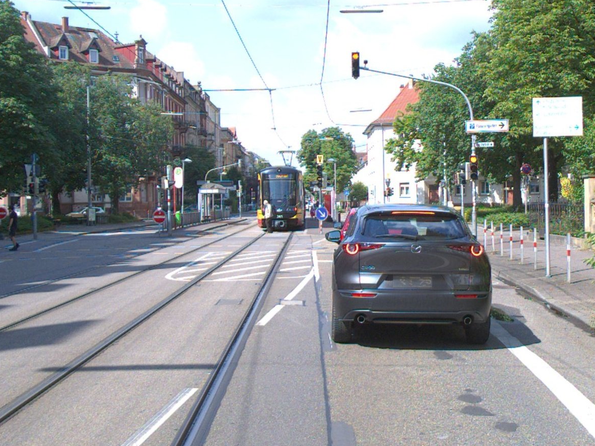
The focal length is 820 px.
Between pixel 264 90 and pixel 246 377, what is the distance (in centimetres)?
2517

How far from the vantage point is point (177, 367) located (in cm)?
797

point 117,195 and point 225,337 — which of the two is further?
point 117,195

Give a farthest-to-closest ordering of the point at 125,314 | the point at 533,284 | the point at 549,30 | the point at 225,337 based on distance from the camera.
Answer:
the point at 549,30 → the point at 533,284 → the point at 125,314 → the point at 225,337

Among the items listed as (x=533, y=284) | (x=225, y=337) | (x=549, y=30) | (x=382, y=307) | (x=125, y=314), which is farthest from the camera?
(x=549, y=30)

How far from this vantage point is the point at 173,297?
14.0 m

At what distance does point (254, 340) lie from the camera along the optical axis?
9.35 metres

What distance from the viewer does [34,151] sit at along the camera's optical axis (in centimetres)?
5113

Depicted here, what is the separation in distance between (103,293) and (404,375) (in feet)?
28.4

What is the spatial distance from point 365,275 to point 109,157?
5906 centimetres

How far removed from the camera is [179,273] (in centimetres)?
1878

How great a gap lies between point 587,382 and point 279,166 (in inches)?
1613

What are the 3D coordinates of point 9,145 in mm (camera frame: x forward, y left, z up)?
(49533, 16702, 4331)

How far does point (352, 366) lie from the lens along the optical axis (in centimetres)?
804

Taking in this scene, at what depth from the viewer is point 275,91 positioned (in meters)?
31.8

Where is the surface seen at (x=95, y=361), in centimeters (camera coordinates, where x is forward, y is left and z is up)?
(837, 199, -130)

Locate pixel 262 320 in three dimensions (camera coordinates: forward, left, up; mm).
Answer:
(10910, 451, -1227)

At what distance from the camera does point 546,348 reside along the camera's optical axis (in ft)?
29.1

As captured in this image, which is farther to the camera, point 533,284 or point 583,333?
point 533,284

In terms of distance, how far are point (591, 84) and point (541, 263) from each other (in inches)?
722

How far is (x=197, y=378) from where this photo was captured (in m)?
7.30

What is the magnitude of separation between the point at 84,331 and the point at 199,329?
1.40 metres

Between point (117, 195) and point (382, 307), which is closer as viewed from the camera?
point (382, 307)
